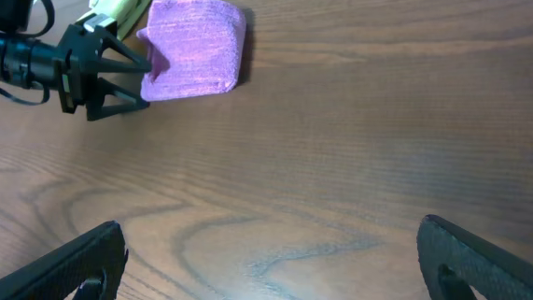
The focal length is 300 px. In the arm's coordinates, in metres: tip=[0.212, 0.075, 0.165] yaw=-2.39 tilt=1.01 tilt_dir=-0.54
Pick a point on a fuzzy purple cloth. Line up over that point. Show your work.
Fuzzy purple cloth: at (193, 33)
Spot straight below the gripper: (356, 279)
Offset right in the picture ≈ -0.154 m
Offset up in the picture ≈ 0.281 m
Picture right, in the arm's axes = (cos(yaw), sin(yaw)) = (cos(-2.39), sin(-2.39)) = (-0.731, -0.683)
Picture up, in the arm's axes = (-sin(yaw), cos(yaw)) = (0.683, -0.731)
Move = offset right × picture right + offset up × picture up = -0.154 × (-0.731, -0.683) + 0.281 × (0.683, -0.731) = (0.304, -0.100) m
Target = tip + move = (0.212, 0.075) + (0.304, -0.100) = (0.516, -0.025) m
Length of the move = √(0.304² + (-0.100)²) = 0.320 m
Already lined up (within 0.02 m)? 0.320 ≥ 0.02, so no
